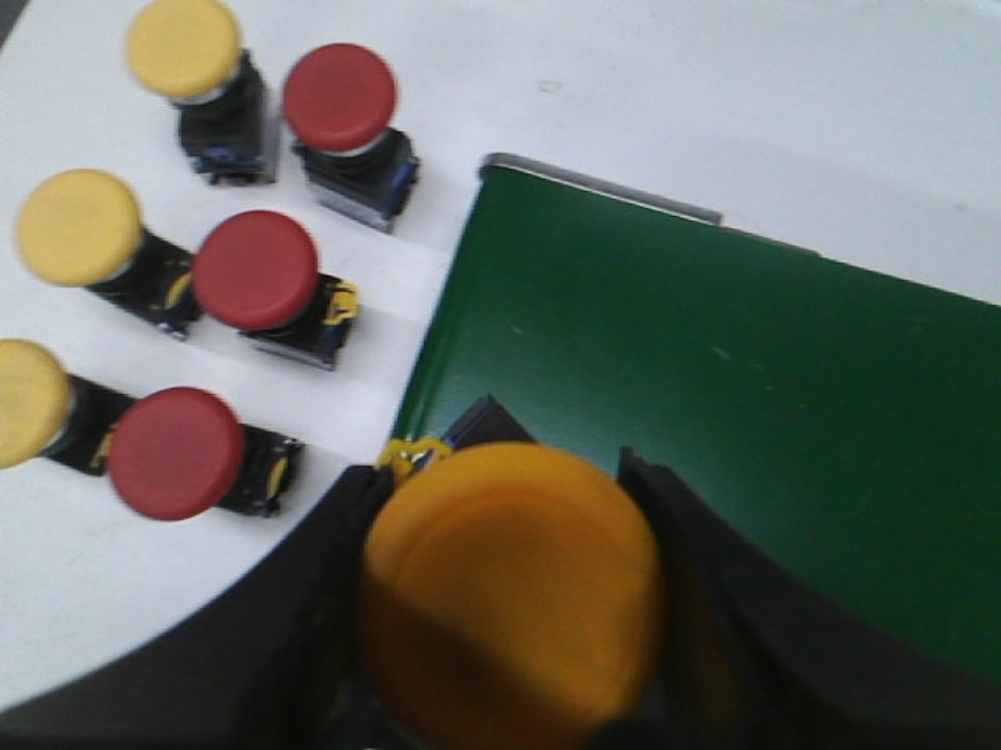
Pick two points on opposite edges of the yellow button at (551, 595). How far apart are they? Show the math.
Physical size ≈ 3.8 cm
Edges: (358, 595), (662, 595)
Apparent size = 662 - 358 = 304 px
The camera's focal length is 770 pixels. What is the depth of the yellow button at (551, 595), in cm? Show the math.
Depth = focal length * physical size / apparent size = 770 * 3.8 / 304 = 9.6 cm
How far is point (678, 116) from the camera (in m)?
0.332
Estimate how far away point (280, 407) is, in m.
0.300
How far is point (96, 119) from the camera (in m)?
0.328
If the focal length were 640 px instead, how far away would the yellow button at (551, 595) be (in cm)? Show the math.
Depth = focal length * physical size / apparent size = 640 * 3.8 / 304 = 8.0 cm
